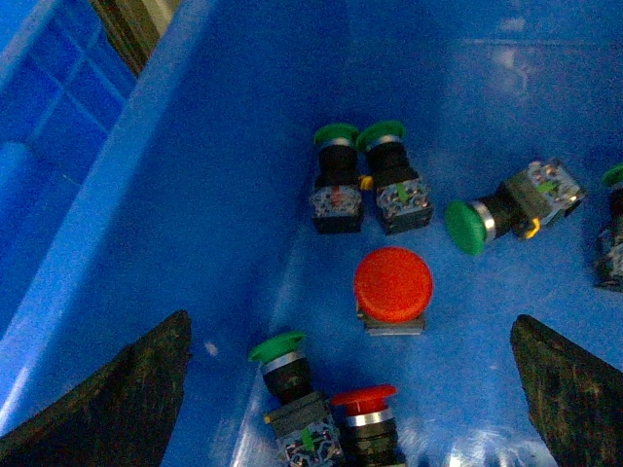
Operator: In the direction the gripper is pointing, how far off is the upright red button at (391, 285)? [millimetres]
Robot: ~83 millimetres
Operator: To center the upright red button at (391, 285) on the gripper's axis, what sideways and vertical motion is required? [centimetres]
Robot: Right 3.2 centimetres; down 5.0 centimetres
